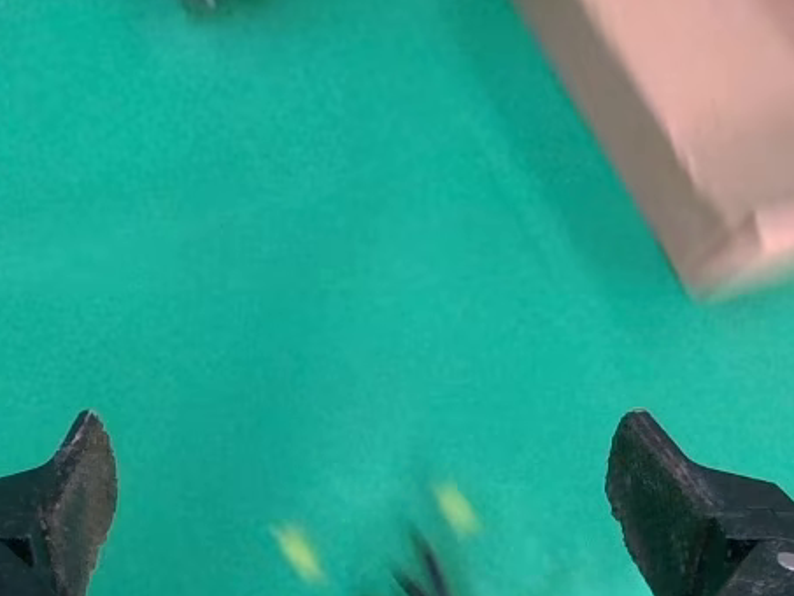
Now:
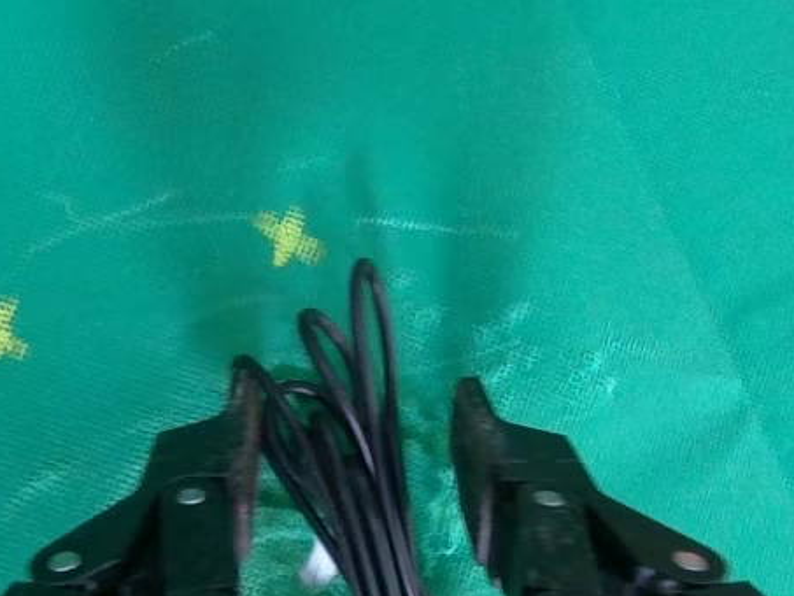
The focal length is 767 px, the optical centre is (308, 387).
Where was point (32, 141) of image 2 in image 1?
[315, 429]
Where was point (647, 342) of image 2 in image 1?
hidden
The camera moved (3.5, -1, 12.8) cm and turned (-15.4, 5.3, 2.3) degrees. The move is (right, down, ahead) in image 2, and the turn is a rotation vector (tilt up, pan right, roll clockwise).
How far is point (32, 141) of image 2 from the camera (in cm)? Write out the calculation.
Match in image 1: (315, 429)
Lens distortion: small
With the camera's turn undone = (315, 429) rotated by (15.4, -5.3, -2.3) degrees = (240, 221)
Parallax in x = 240 - 32 = 208 px
Pixels from centre = 240 - 308 = -68 px
Depth = (focal length * move right - pixels from centre * move ahead) / parallax = (767 * 3.5 - (-68) * 12.8) / 208 = (2684.5 - (-870.4)) / 208 = 3554.9 / 208 = 17.1 cm
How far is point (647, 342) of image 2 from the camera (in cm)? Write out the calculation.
Match in image 1: hidden, so can't triangulate
Depth by eye ~ 19.2 cm
